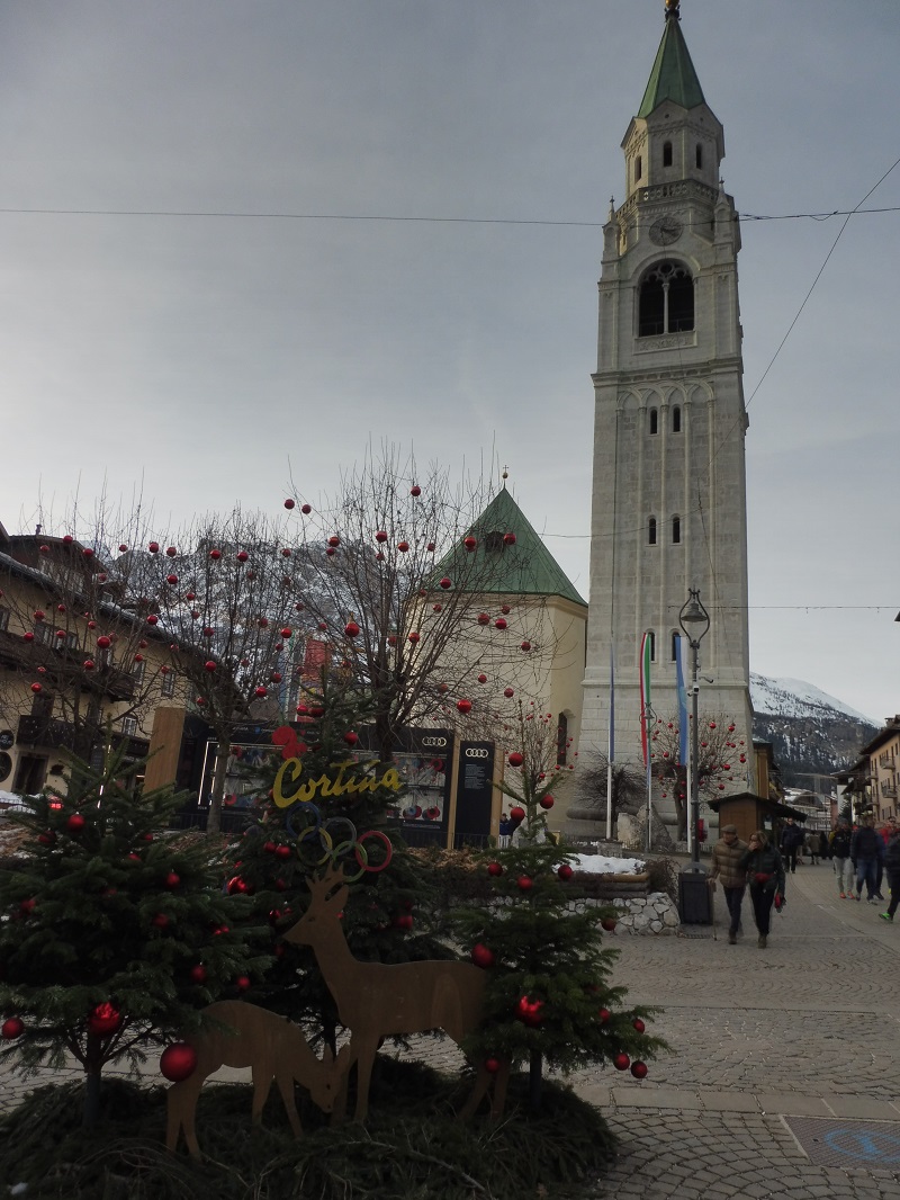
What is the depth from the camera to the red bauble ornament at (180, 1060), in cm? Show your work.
Edge pixels: (177, 1042), (177, 1083)
True size parallel to the image plane ~ 19.3 cm
Apparent size = 1083 - 1042 = 41 px
Focal length ~ 860 px
Depth = focal length * true size / apparent size = 860 * 19.3 / 41 = 404.8 cm
